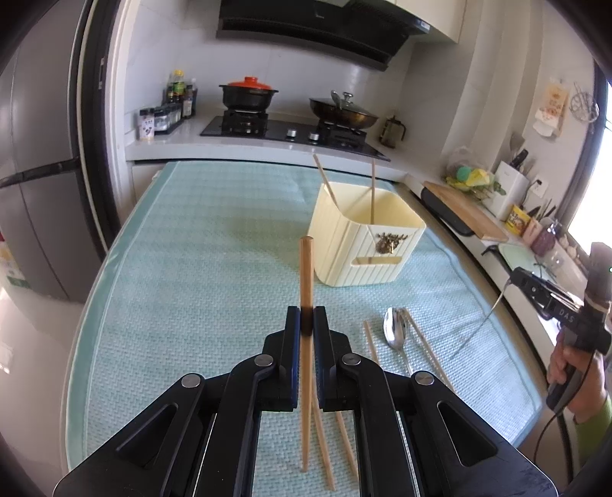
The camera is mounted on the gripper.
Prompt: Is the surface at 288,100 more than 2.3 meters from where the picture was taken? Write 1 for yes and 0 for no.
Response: 0

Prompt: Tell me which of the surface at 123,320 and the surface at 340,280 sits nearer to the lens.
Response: the surface at 123,320

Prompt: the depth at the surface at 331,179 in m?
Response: 0.707 meters

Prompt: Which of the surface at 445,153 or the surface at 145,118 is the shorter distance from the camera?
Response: the surface at 145,118

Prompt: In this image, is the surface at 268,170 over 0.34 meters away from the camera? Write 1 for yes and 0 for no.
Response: 1

